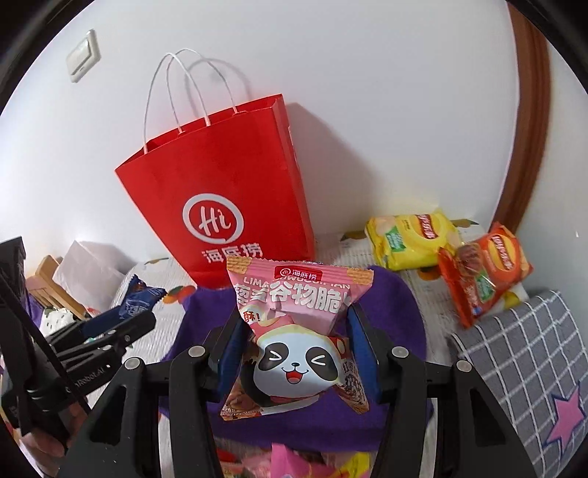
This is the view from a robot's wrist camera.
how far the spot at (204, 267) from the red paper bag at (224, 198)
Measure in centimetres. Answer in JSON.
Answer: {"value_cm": 15.0}
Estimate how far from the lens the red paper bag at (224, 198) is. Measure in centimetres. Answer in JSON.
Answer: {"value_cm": 25.4}
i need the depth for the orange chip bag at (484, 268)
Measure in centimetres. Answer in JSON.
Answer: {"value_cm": 24.8}
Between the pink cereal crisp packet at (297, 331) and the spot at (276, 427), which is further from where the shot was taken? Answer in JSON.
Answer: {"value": "spot at (276, 427)"}
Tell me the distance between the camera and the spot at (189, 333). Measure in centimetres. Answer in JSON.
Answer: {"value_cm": 30.6}
